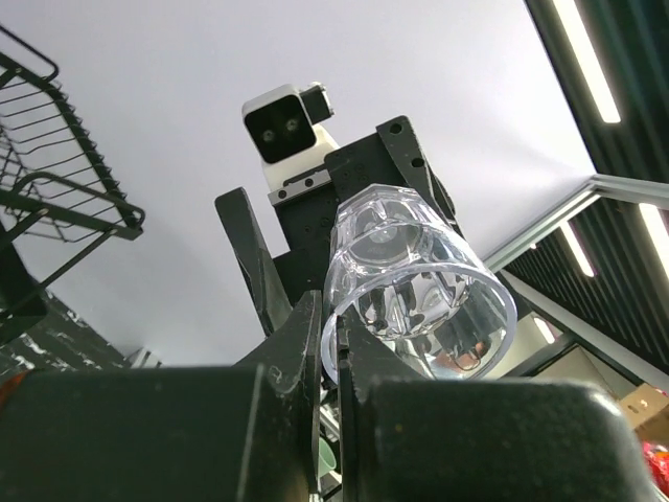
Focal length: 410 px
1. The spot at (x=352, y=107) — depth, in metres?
Approximately 0.711 m
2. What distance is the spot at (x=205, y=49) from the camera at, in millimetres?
Approximately 647 mm
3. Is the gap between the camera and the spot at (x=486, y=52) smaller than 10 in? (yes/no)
No
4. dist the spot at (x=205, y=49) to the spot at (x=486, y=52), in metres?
Approximately 0.484 m
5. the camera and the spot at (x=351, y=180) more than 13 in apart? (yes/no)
No
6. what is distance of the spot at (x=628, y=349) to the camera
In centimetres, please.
Approximately 436.8 cm
